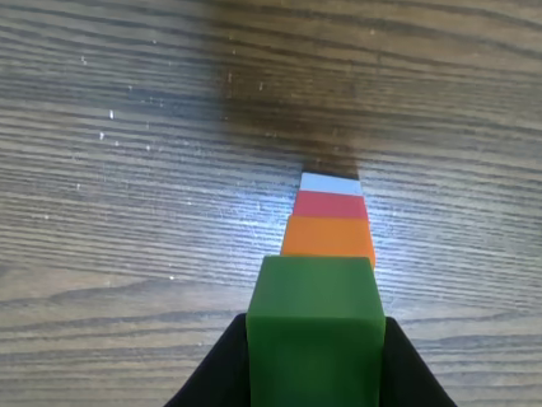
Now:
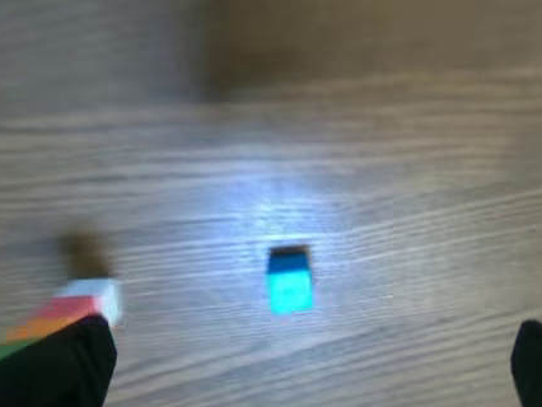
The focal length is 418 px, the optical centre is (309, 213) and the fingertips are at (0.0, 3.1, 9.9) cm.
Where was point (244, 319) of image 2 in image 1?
[504, 277]
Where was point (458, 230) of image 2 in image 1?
out of view
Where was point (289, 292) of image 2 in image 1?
out of view
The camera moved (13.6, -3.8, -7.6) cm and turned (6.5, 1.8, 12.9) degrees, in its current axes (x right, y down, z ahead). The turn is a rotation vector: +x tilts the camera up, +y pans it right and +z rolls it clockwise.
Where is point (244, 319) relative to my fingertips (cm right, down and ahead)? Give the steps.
Match in image 1: (504, 277)
Lens distortion: small
With the camera's turn undone = (504, 277) rotated by (-6.5, -1.8, -12.9) degrees = (506, 280)
Disparity in x = 506 - 244 = 262 px
Pixels from centre = 506 - 309 = 197 px
Depth = (focal length * move right - pixels from centre * move ahead) / disparity = (418 * 13.6 - 197 * (-7.6)) / 262 = (5684.8 - (-1497.2)) / 262 = 7182 / 262 = 27.4 cm
Right of the camera = (x - centre x) * depth / focal length = (244 - 309) * 27.4 / 418 = -4.3 cm
Down from the camera = (y - centre y) * depth / focal length = (319 - 213) * 27.4 / 418 = 6.9 cm
From the fingertips = (right, down, depth) - fingertips = (-4.3, 6.9, 27.4) - (0.0, 3.1, 9.9) = (-4.3, 3.8, 17.5) cm
Would closing now pinch that exact spot? no
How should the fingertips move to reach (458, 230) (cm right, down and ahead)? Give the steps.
Match in image 1: out of view, so can't triangulate
Estimated depth ≈ 27.0 cm
Right of the camera = (x - centre x) * depth / focal length = (458 - 309) * 27.0 / 418 = 9.6 cm
Down from the camera = (y - centre y) * depth / focal length = (230 - 213) * 27.0 / 418 = 1.1 cm
From the fingertips = (right, down, depth) - fingertips = (9.6, 1.1, 27.0) - (0.0, 3.1, 9.9) = (9.6, -2.0, 17.1) cm
Would closing now pinch that exact spot? no
